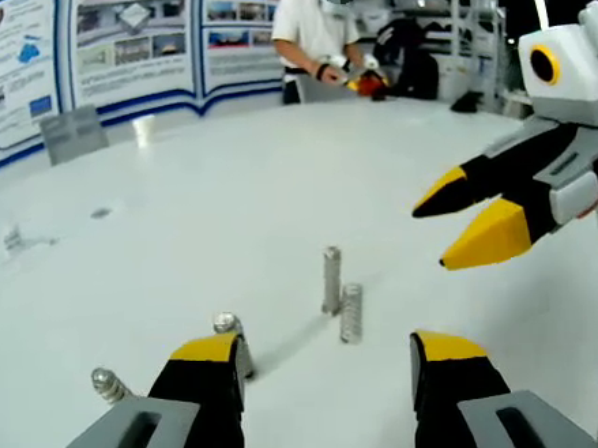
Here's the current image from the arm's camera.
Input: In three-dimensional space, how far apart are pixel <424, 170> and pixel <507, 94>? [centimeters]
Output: Around 511.2 centimeters.
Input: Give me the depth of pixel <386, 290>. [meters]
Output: Around 0.235 meters.
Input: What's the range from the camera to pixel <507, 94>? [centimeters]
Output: Around 367.6 centimeters.
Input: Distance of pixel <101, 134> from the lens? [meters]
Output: Around 1.462 meters.
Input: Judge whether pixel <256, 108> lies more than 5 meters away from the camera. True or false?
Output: False.
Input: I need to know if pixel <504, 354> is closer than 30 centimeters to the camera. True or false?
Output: True.
